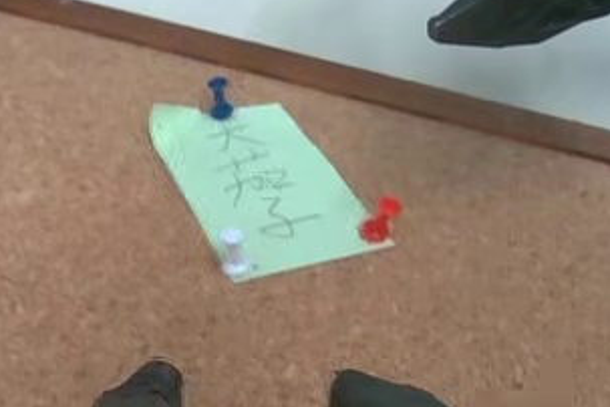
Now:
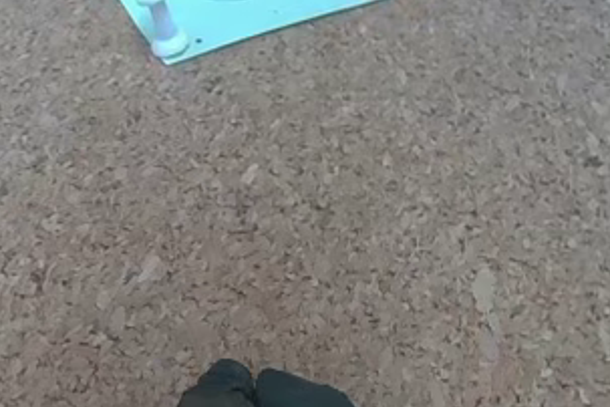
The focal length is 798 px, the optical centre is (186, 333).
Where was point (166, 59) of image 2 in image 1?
[232, 278]
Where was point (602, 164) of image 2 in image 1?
[524, 388]
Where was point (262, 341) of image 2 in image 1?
out of view
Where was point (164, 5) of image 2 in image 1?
[237, 245]
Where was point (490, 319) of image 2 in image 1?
out of view
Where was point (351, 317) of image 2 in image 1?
out of view
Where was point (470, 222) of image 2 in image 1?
out of view
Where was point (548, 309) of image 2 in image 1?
out of view
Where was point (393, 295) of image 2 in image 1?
out of view
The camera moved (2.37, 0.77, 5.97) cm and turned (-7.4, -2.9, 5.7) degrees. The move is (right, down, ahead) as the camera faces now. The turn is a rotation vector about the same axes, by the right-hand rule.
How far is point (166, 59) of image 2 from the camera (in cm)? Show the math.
Same point in image 1: (232, 278)
Lens distortion: small
Without the rotation = (232, 278) rotated by (7.4, 2.9, -5.7) degrees = (263, 166)
Shift in y = 166 − 59 = 107 px
Pixels from centre = 166 − 333 = -167 px
Depth = (focal length × move down − pixels from centre × move ahead) ÷ shift = (798 × 0.77 − (-167) × 5.97) ÷ 107 = (614.46 − (-996.99)) ÷ 107 = 1611.45 ÷ 107 = 15.1 cm
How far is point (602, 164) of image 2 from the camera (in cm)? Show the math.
Same point in image 1: (524, 388)
Lens distortion: small
Without the rotation = (524, 388) rotated by (7.4, 2.9, -5.7) degrees = (572, 248)
Shift in y = 248 − 164 = 84 px
Pixels from centre = 248 − 333 = -85 px
Depth = (focal length × move down − pixels from centre × move ahead) ÷ shift = (798 × 0.77 − (-85) × 5.97) ÷ 84 = (614.46 − (-507.45)) ÷ 84 = 1121.91 ÷ 84 = 13.4 cm
